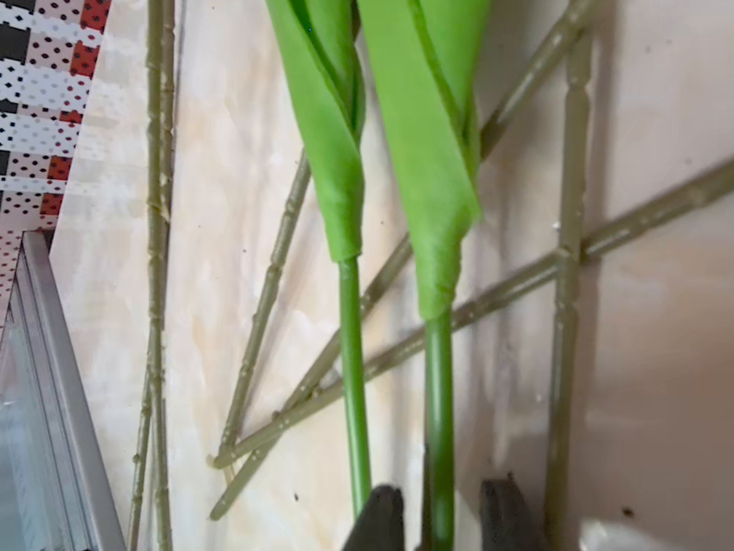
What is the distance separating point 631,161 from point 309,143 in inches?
2.60

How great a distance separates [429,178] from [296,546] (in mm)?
118

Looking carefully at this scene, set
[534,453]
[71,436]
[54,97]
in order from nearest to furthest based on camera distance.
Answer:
[534,453] < [71,436] < [54,97]

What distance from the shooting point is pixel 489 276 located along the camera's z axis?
0.101m

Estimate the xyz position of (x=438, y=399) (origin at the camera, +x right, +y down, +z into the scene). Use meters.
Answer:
(0.014, 0.022, 0.093)

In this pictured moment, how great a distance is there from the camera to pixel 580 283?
86 millimetres

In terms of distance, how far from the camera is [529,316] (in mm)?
94

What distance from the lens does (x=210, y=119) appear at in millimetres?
189

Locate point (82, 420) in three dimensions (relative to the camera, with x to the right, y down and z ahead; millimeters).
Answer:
(-159, 76, 313)

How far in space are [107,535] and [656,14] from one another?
31.6 cm

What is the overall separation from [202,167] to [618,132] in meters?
0.156

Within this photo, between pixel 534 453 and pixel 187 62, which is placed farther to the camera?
pixel 187 62

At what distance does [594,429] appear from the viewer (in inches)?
3.35

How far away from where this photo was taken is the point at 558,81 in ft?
0.284

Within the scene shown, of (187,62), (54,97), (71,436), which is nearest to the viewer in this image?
(187,62)

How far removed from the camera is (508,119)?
0.311ft

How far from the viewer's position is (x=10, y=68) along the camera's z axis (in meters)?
0.321

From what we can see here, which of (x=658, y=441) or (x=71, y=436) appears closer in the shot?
(x=658, y=441)

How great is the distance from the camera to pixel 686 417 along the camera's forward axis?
0.074 m

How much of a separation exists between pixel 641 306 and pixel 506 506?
4.0 cm

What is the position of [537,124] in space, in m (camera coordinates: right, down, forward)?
(0.034, -0.028, 0.091)

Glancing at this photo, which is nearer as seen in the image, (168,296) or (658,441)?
(658,441)

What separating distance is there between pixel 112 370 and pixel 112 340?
0.54 inches
